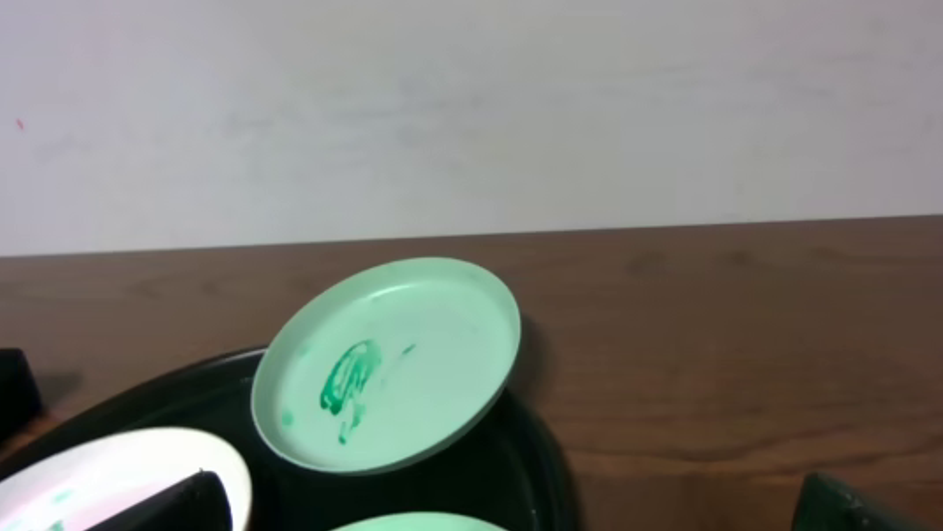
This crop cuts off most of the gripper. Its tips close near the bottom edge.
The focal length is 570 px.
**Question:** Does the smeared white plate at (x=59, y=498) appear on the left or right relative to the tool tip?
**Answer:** Left.

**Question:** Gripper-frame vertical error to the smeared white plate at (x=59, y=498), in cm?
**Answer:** Down: 16.4 centimeters.

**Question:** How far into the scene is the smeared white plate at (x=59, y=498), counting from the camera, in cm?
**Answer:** About 33.0 centimeters.

